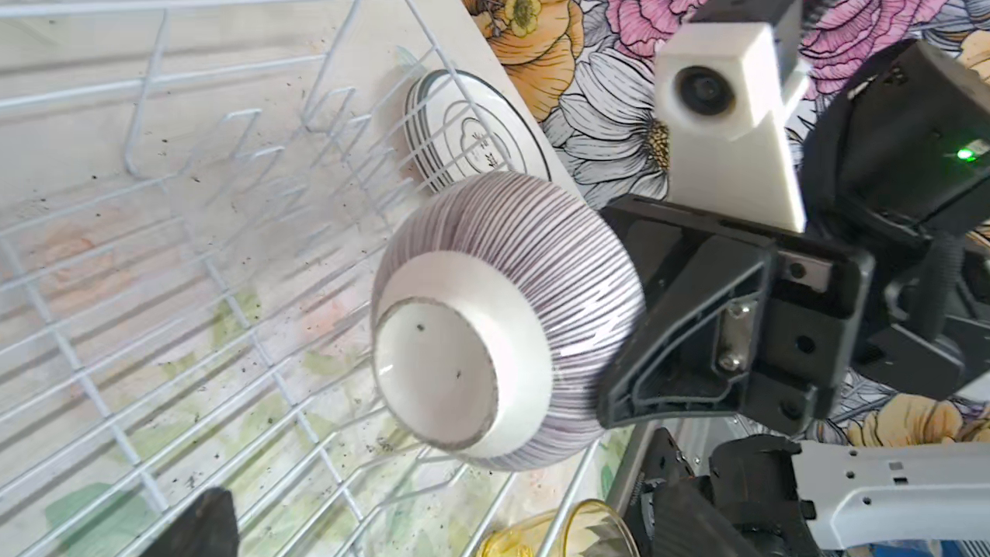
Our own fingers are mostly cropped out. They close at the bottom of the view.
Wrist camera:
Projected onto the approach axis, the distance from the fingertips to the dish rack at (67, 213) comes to 8.2 inches.
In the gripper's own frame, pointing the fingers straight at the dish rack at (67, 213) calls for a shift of 8.4 inches to the left and 1.6 inches down.
